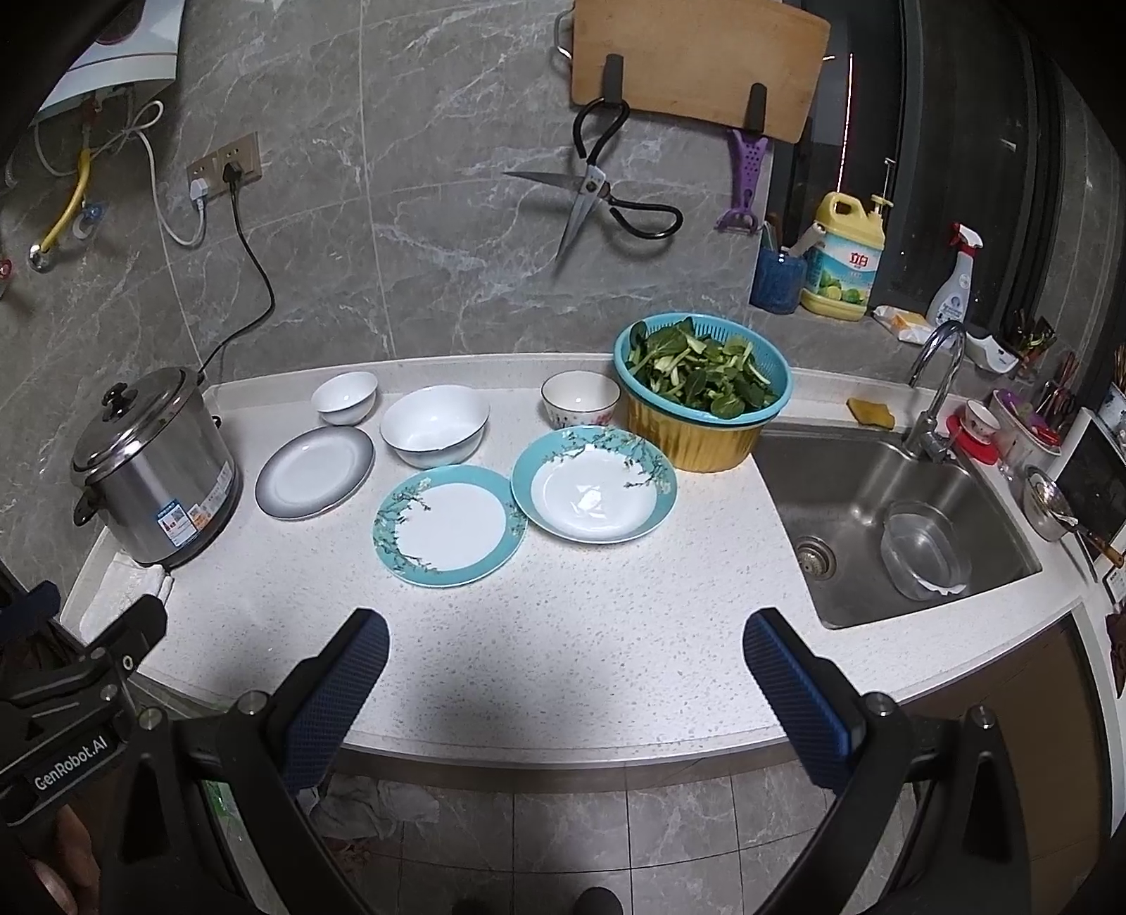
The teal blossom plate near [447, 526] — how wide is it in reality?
0.236 metres
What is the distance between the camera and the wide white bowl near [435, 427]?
0.825 metres
